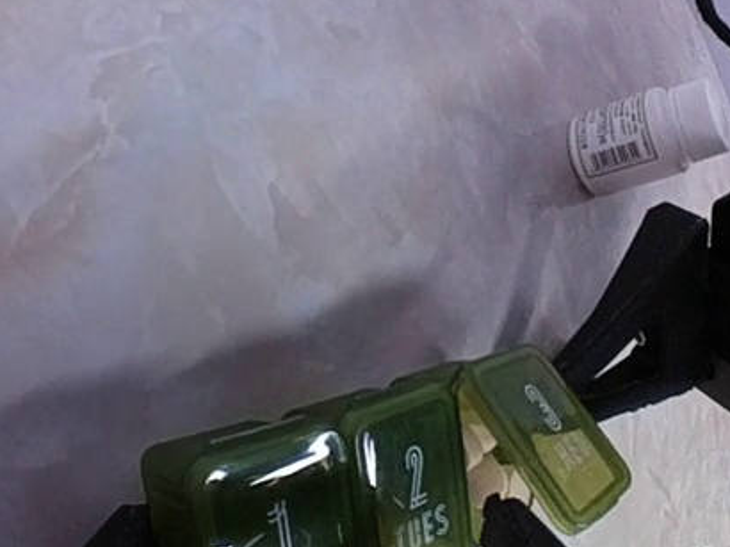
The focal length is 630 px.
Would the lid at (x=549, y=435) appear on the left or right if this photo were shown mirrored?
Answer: left
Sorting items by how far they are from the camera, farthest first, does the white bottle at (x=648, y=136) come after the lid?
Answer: no
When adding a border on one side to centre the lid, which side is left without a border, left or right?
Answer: left
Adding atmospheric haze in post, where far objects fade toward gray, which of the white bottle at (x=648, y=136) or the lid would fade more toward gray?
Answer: the white bottle
